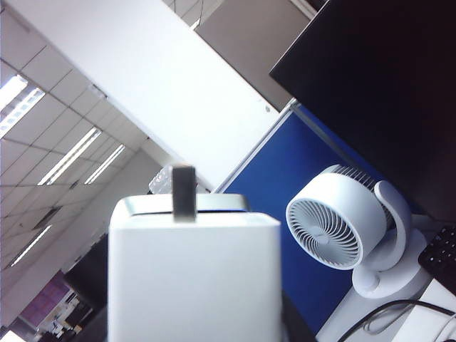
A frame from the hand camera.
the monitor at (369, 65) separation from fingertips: 0.317 metres
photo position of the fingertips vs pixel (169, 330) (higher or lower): higher
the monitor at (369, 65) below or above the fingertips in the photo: above
